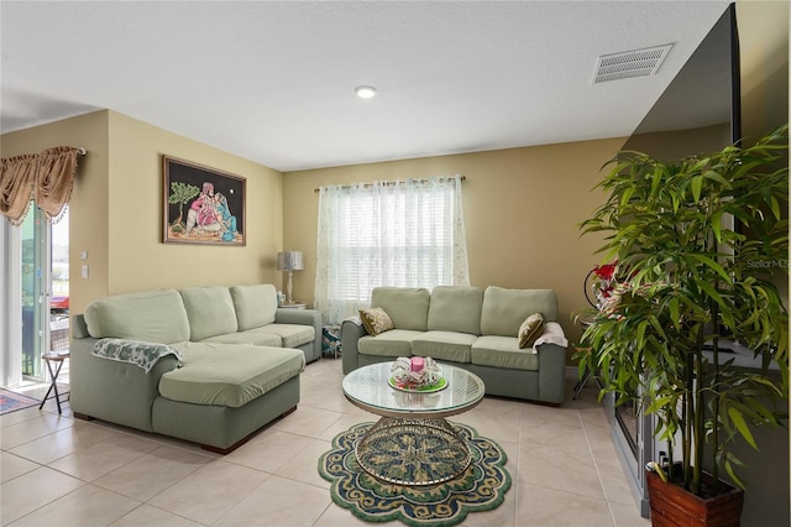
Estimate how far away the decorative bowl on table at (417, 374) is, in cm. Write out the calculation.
Endpoints: (387, 381), (447, 381)
Real size ≈ 39.7 cm
Size in pixels = 447 - 387 = 60 px
Focal length ≈ 360 px
Distance = focal length * real size / size in pixels = 360 * 39.7 / 60 = 238.2 cm
